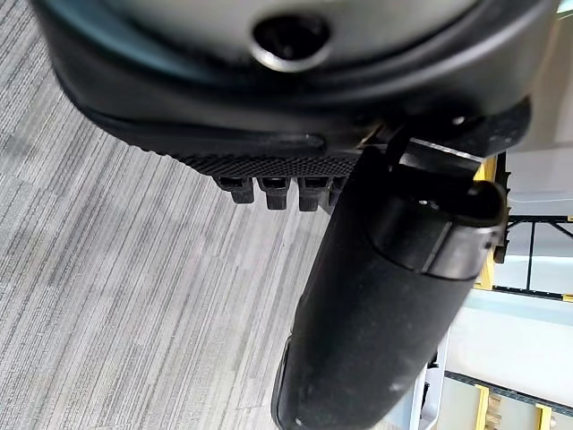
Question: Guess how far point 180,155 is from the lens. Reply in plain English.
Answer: The depth is 75 mm.

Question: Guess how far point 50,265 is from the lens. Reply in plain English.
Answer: The depth is 520 mm.

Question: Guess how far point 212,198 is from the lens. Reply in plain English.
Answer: The depth is 796 mm.

